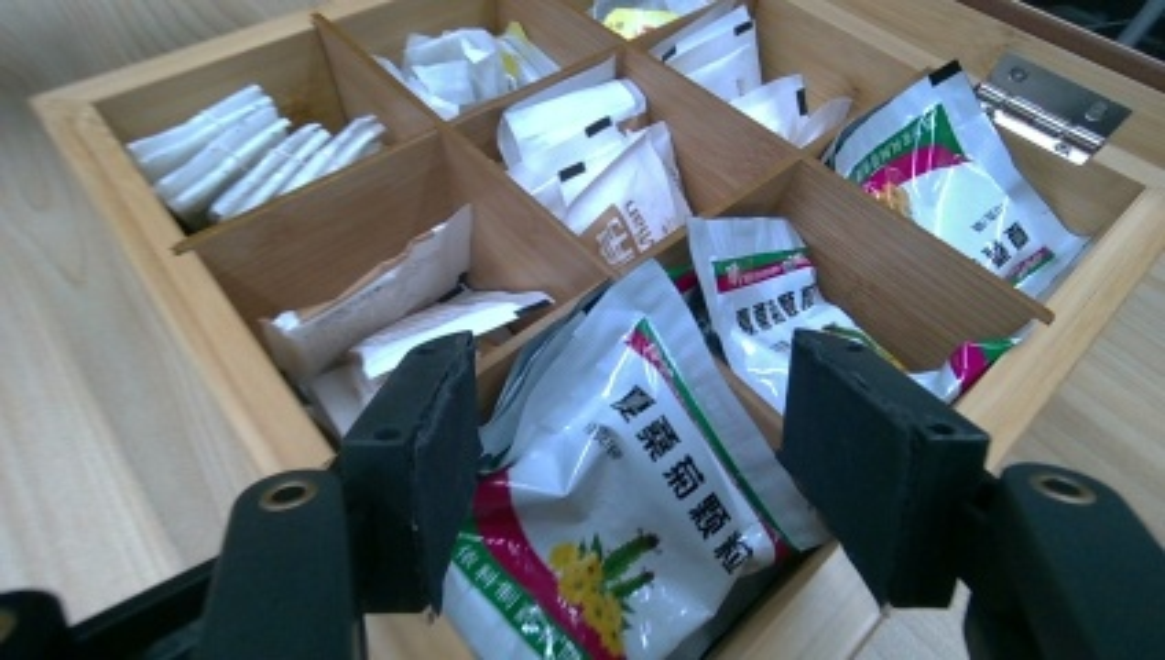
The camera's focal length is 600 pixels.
In a pixel editor, which arrow, right or left, would you hold to drag a marker placed on the printed packet at x=641, y=504 over to the metal hinge?
[A] left
[B] right
B
If the metal hinge were moved halfway toward the printed packet at x=641, y=504, would it then be left of the printed packet at x=641, y=504 in the camera's view?
[A] yes
[B] no
B
First claim: the printed packet at x=641, y=504 is not nearer the camera than the metal hinge. Second claim: the metal hinge is not nearer the camera than the printed packet at x=641, y=504. Which is mistaken, the second claim or the first claim?
[A] the second claim
[B] the first claim
B
Would the camera flash's light be weaker by the time it reached the metal hinge than at the printed packet at x=641, y=504?
[A] yes
[B] no
A
